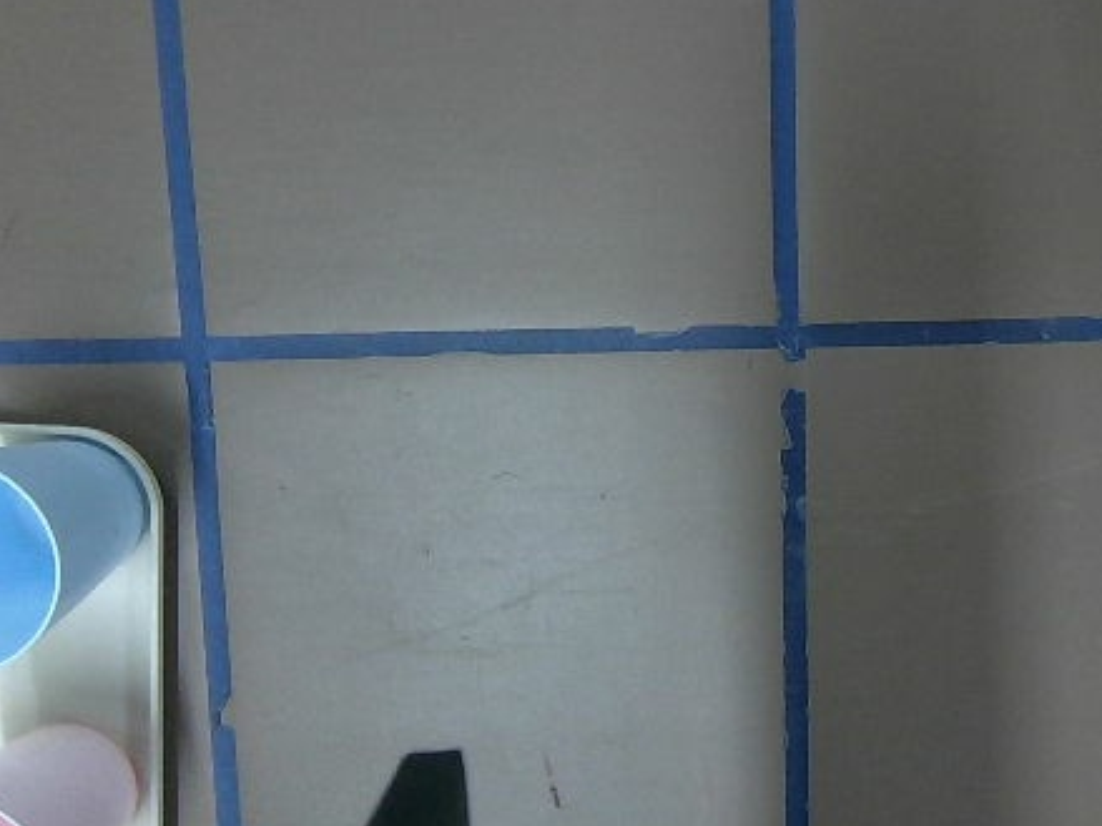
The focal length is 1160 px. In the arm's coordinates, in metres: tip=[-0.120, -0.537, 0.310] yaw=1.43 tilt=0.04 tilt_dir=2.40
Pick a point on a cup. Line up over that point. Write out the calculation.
Cup: at (79, 523)
Spot straight below the gripper: (743, 433)
Error right in the picture ≈ -0.236 m
Error up in the picture ≈ -0.016 m
Picture right, in the arm's axes = (cos(yaw), sin(yaw)) = (cos(1.43), sin(1.43)) = (0.140, 0.990)
Picture up, in the arm's axes = (-sin(yaw), cos(yaw)) = (-0.990, 0.140)
Move = error right × picture right + error up × picture up = -0.236 × (0.140, 0.990) + (-0.016) × (-0.990, 0.140) = (-0.017, -0.236) m
New position = tip + move = (-0.120, -0.537) + (-0.017, -0.236) = (-0.137, -0.773) m
Distance to move = √((-0.017)² + (-0.236)²) = 0.237 m
Lined up to begin with (within 0.02 m)? 0.237 ≥ 0.02, so no
